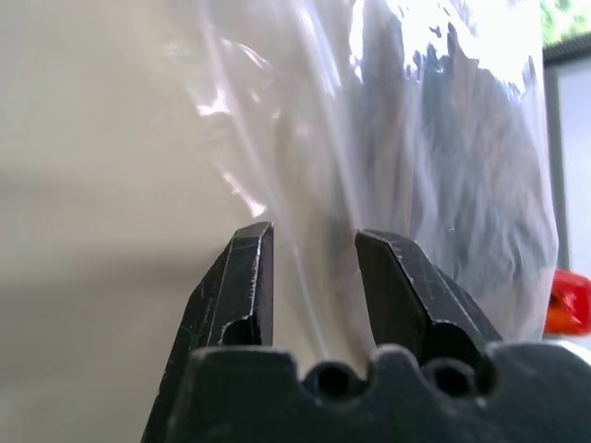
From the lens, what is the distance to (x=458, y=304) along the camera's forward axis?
2.67 inches

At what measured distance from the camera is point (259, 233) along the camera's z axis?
3.75 inches

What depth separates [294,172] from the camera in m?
0.130

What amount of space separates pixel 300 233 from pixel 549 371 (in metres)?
0.085

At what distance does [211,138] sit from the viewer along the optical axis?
0.368 ft

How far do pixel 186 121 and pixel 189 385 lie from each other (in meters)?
0.079

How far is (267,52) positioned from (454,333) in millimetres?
105

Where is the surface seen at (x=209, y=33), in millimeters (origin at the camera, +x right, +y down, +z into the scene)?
(-26, -59, 115)

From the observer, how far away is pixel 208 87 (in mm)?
115

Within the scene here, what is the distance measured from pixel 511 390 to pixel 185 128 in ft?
0.325

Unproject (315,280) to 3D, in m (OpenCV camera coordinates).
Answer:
(0.009, 0.021, 0.131)

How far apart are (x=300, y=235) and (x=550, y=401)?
0.088m

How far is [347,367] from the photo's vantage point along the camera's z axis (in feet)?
0.199

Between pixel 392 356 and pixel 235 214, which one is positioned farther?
pixel 235 214

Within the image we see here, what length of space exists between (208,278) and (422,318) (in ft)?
0.139

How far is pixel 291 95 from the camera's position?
0.130 meters

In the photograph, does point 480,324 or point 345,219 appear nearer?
point 480,324

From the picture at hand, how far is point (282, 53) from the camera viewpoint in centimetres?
12.7

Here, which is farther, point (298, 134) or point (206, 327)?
point (298, 134)

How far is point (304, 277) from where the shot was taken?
12.9 cm

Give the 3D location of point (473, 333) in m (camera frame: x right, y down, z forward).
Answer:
(0.031, 0.019, 0.063)
